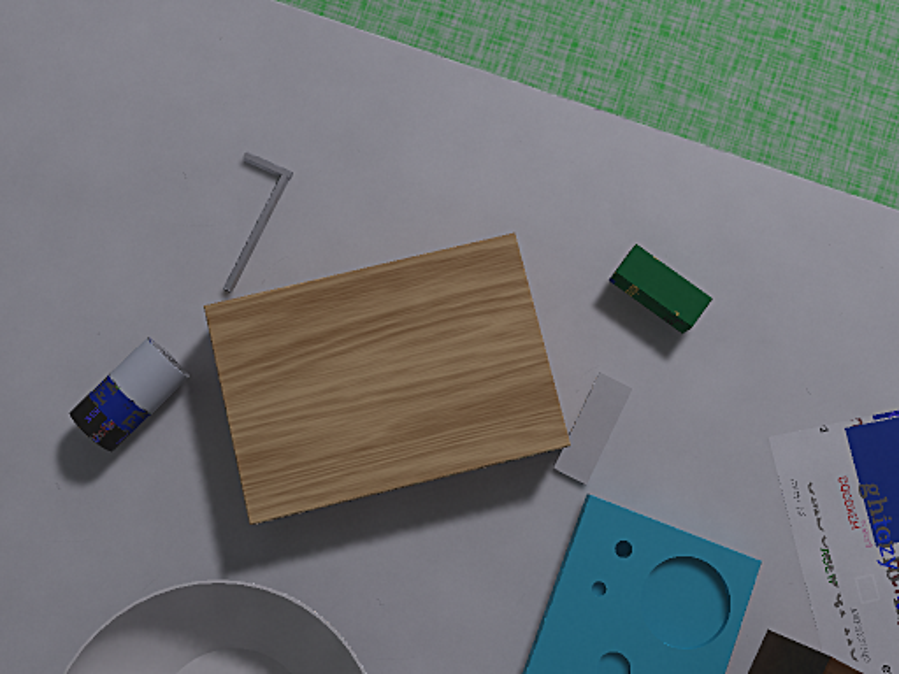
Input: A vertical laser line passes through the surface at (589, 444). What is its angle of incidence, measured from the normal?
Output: Approximately 0°.
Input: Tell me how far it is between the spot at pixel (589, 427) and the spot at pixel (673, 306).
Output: Approximately 8.7 centimeters.
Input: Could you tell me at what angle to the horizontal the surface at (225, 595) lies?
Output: Approximately 55°.
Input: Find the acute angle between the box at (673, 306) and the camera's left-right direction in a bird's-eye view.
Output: Approximately 37°.
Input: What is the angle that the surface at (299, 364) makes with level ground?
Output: Approximately 0°.
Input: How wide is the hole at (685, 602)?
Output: Approximately 5.2 centimeters.
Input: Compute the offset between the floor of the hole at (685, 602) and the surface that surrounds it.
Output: Approximately 0.6 centimeters.
